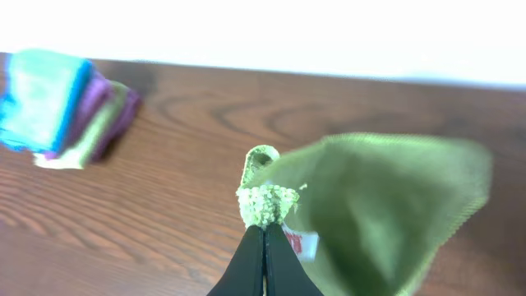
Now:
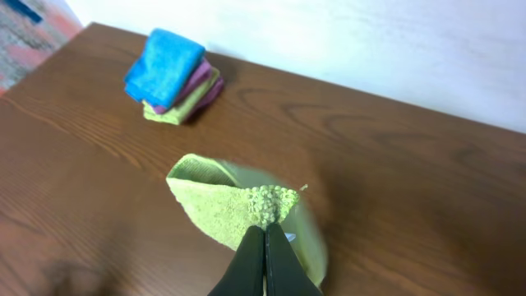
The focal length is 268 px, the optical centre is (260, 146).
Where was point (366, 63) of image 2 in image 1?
[303, 37]
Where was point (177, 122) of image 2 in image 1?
[79, 165]
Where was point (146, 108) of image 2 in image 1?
[36, 156]
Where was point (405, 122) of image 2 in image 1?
[367, 101]
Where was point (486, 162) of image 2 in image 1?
[475, 134]
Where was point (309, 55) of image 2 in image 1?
[235, 41]
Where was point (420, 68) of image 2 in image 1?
[370, 30]
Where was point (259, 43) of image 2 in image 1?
[173, 39]
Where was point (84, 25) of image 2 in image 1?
out of view
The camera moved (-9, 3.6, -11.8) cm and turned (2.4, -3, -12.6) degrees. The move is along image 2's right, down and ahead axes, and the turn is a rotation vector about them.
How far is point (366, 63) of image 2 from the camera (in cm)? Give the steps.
Match in image 1: (303, 37)
Lens distortion: small
Corrected for the turn = (303, 37) rotated by (-2.4, 3, 12.6) degrees = (338, 62)
Disparity in x = 338 - 366 = -28 px
Pixels from centre = 338 - 260 = 78 px
Depth = (focal length × move right - pixels from centre × move ahead) / disparity = (268 × (-9) - 78 × (-11.8)) / (-28) = (-2412 - (-920.4)) / (-28) = -1491.6 / (-28) = 53.3 cm
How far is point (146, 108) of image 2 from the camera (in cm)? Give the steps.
Match in image 1: (36, 156)
Lens distortion: small
Corrected for the turn = (36, 156) rotated by (-2.4, 3, 12.6) degrees = (61, 121)
Disparity in x = 61 - 146 = -85 px
Pixels from centre = 61 - 260 = -199 px
Depth = (focal length × move right - pixels from centre × move ahead) / disparity = (268 × (-9) - (-199) × (-11.8)) / (-85) = (-2412 - 2348.2) / (-85) = -4760.2 / (-85) = 56.0 cm
